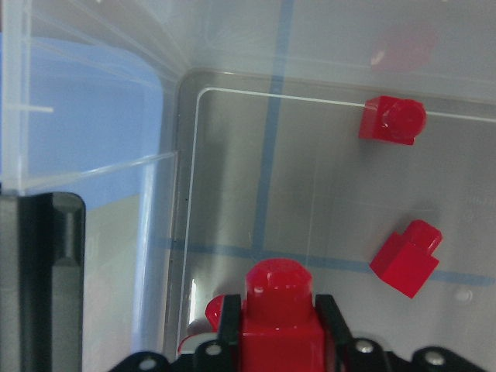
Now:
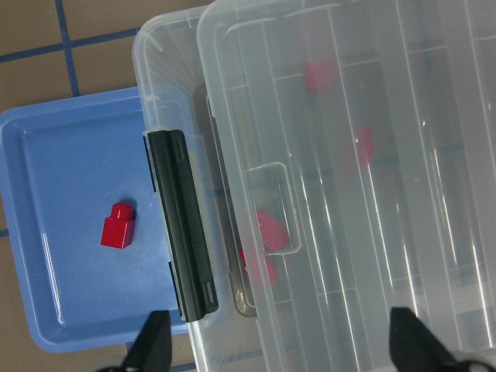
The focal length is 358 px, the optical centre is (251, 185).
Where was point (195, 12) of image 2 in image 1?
out of view
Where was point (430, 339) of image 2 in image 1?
on the gripper
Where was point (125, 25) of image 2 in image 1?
out of view
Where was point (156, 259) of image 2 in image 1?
hidden
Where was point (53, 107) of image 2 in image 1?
out of view
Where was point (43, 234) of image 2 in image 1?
out of view
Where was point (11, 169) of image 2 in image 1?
out of view
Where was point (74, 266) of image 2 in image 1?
out of view
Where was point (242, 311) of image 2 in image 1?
out of view
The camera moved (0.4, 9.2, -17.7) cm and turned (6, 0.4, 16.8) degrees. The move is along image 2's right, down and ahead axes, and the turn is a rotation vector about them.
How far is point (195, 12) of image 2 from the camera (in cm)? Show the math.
Match in image 1: out of view, so can't triangulate
Depth by eye ≈ 31.6 cm
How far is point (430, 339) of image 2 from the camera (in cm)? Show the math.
Match in image 1: it moves with the camera, so can't triangulate
Depth by eye ≈ 11.7 cm
